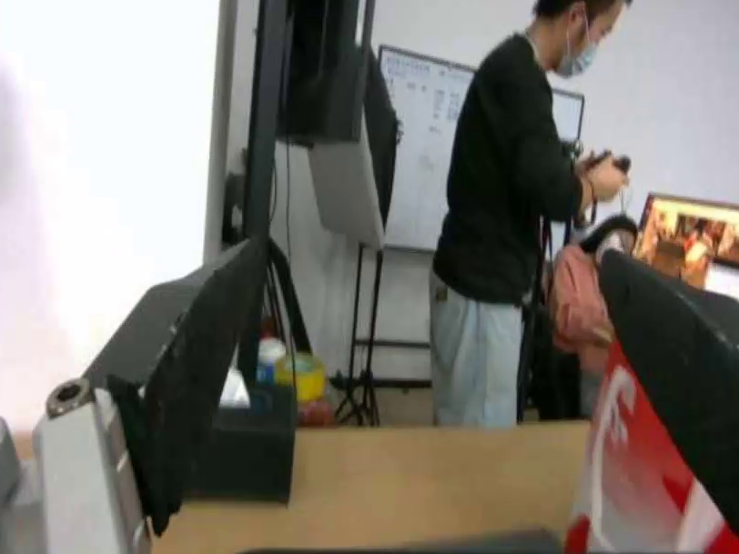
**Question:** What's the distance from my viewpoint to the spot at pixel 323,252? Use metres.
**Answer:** 3.075 metres

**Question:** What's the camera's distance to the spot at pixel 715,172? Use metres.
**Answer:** 3.432 metres

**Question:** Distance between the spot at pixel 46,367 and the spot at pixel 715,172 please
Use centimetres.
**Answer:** 437.0 centimetres

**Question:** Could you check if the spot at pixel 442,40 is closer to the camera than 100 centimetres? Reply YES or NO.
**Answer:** NO

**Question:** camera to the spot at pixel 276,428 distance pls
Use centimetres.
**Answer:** 61.3 centimetres

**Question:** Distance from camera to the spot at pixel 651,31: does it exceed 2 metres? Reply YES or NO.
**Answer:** YES

